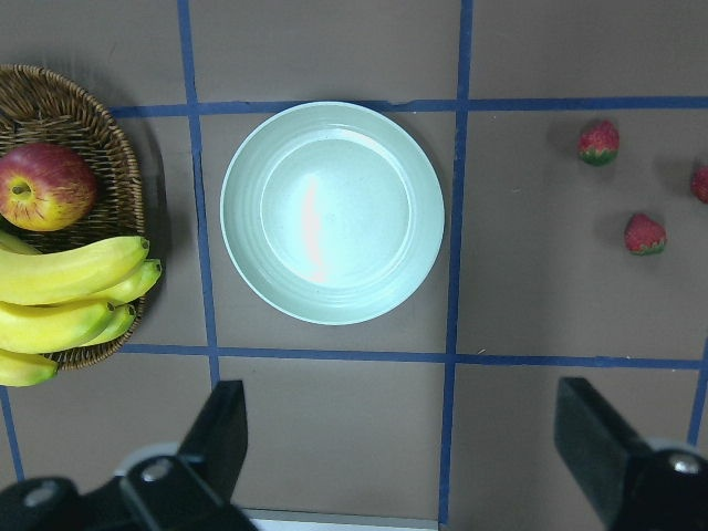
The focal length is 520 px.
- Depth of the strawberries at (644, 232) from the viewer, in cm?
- 43.7 centimetres
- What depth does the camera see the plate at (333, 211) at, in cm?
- 47.2 centimetres
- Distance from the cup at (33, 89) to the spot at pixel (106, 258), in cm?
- No cup visible
